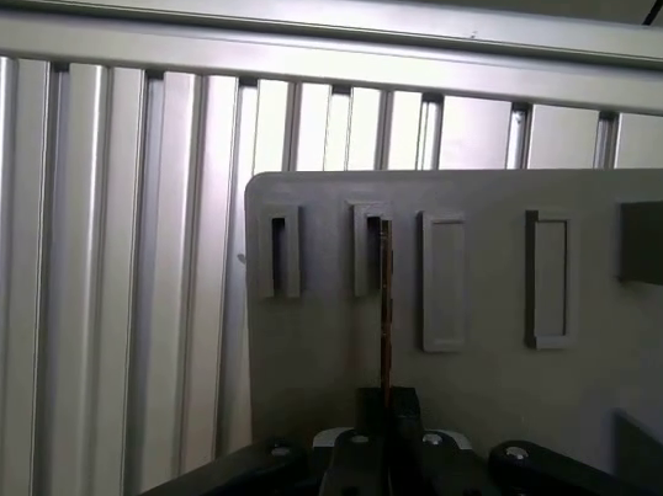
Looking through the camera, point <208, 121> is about 21.0 cm away.
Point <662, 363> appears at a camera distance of 21.0 cm.
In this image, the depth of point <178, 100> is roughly 20.9 cm.
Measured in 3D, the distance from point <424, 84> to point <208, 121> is 9.4 cm.
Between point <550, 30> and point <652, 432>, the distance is 17.5 cm.
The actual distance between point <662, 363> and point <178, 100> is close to 24.2 cm.
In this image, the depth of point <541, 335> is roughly 20.2 cm.
